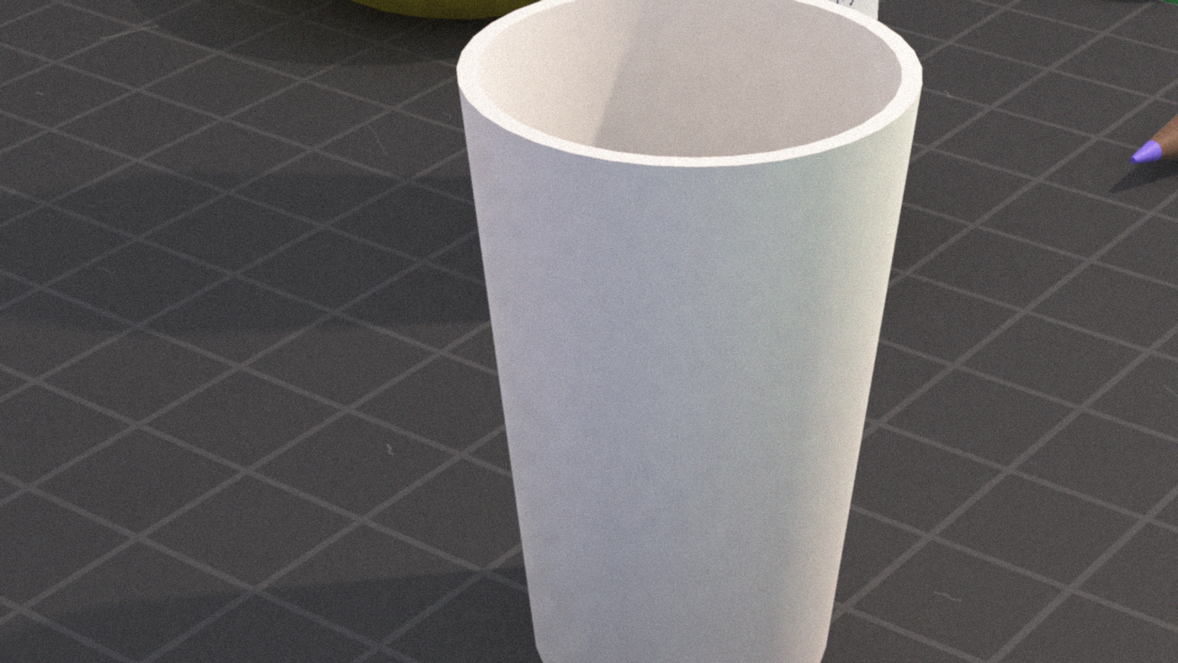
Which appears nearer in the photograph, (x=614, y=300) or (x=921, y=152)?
(x=614, y=300)

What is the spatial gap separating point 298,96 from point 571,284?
27.4 centimetres

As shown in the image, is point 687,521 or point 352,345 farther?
point 352,345

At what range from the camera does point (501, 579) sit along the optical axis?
495mm

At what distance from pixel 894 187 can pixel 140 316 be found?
0.209 meters

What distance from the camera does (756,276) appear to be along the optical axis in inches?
16.19

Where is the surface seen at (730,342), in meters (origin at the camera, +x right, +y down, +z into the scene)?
(0.021, 0.002, 0.417)

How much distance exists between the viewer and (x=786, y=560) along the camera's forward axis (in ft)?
1.463

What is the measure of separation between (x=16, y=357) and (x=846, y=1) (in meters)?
0.180

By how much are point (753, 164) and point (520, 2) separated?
0.306 metres

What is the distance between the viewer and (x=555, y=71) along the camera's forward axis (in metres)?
0.456

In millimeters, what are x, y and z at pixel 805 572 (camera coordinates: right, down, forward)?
(35, 38, 451)

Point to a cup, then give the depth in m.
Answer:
(686, 307), 0.413 m

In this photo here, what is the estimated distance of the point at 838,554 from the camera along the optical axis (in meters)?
0.461

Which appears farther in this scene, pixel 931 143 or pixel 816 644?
pixel 931 143

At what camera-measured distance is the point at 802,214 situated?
1.339 ft

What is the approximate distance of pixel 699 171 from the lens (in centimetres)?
40.0

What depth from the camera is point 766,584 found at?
446 mm
